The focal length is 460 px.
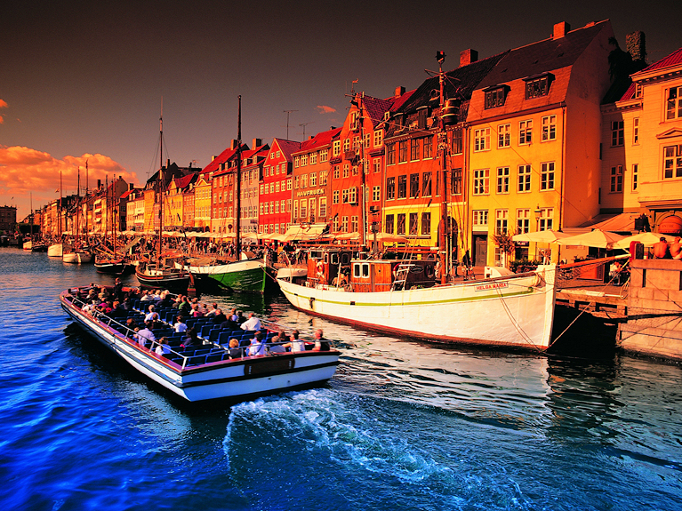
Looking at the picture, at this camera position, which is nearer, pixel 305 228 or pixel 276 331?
pixel 276 331

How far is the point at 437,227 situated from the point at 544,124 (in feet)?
39.1

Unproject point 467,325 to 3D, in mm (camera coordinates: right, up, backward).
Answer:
(5711, -3182, -20586)

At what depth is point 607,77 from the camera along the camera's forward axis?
35.2 metres

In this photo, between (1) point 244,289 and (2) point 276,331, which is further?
(1) point 244,289

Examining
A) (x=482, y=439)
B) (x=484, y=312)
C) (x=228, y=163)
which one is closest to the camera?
(x=482, y=439)

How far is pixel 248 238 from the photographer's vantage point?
62.1 m

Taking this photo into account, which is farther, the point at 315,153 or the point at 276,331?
the point at 315,153

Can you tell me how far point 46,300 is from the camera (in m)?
36.2

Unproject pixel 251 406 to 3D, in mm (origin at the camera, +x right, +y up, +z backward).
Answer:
(-2591, -4369, -13186)

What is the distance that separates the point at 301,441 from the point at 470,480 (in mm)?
4029

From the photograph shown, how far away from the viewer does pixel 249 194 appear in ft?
242

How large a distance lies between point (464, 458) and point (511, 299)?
10774 millimetres

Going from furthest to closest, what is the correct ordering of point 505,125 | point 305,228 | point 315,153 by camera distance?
1. point 315,153
2. point 305,228
3. point 505,125

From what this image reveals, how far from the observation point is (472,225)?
3841cm

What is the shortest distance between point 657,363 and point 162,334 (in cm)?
1899

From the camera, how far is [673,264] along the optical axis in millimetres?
17729

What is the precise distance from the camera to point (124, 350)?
55.6 feet

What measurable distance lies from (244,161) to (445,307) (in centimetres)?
6256

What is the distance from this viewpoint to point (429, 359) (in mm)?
18638

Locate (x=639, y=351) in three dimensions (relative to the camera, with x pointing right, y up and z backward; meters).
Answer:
(12.19, -3.92, -18.44)

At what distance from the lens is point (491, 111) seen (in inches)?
1484

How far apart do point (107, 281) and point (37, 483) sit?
157ft
